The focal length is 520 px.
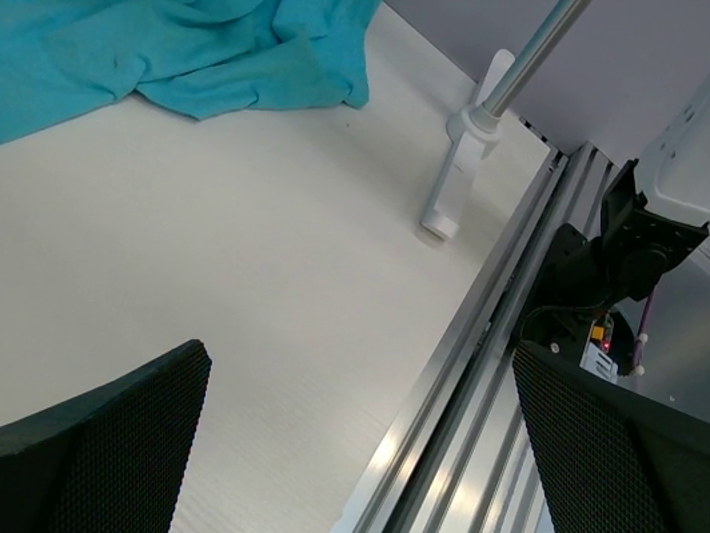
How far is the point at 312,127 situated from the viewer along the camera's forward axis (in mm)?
485

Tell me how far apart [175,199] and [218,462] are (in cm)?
18.8

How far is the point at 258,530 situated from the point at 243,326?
127 millimetres

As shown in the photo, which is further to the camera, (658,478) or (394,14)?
(394,14)

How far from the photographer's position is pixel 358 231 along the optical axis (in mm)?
443

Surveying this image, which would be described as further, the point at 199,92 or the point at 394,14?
the point at 394,14

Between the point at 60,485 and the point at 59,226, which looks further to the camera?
the point at 59,226

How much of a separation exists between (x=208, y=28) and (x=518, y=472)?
44.9cm

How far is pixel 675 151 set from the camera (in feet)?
1.192

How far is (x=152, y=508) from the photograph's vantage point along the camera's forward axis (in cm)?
10.9

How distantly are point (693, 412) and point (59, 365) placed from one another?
569 mm

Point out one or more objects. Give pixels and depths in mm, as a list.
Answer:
- white rack (453, 185): 505 mm

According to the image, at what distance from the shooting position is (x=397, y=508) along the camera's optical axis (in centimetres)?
33.9

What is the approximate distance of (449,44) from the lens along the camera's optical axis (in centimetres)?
72.6

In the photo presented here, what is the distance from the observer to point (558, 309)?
0.479m

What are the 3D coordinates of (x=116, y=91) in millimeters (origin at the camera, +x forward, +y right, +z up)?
(393, -176, 129)

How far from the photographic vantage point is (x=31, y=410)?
0.894ft

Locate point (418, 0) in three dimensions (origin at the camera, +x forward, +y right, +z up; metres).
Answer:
(0.716, 0.086, 0.360)
